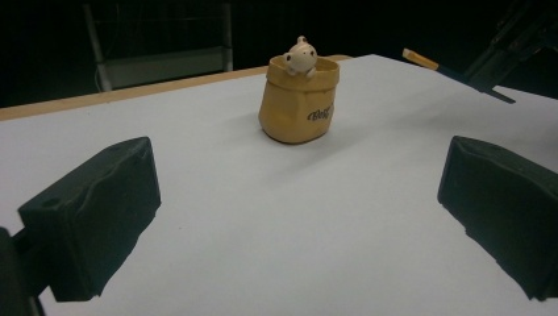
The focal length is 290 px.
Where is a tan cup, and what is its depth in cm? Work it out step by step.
Position in the image: (295, 115)
Edge pixels: (263, 93), (334, 105)
Apparent span = sqrt((334 - 263)^2 + (105 - 93)^2) = 72 px
True span ≈ 7.7 cm
Distance from the camera = focal length * true span / apparent span = 290 * 7.7 / 72 = 31.0 cm
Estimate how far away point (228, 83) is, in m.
0.47
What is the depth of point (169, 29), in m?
1.85
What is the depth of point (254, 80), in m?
0.49
